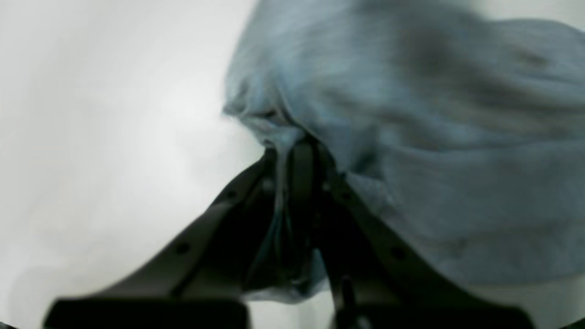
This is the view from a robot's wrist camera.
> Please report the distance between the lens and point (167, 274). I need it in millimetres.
54 millimeters
